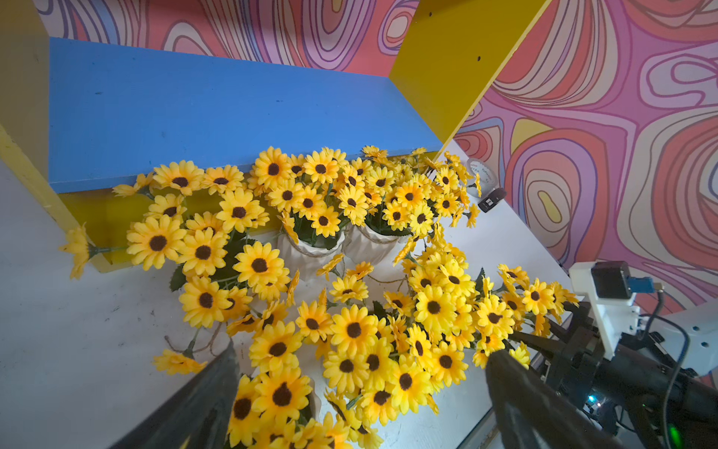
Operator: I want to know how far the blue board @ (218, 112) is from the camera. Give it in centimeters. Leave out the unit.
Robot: 29.9
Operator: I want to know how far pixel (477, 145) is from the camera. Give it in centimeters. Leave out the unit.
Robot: 82.5
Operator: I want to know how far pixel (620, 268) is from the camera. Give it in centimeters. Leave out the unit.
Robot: 25.7
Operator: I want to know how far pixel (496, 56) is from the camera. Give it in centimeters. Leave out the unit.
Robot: 35.5
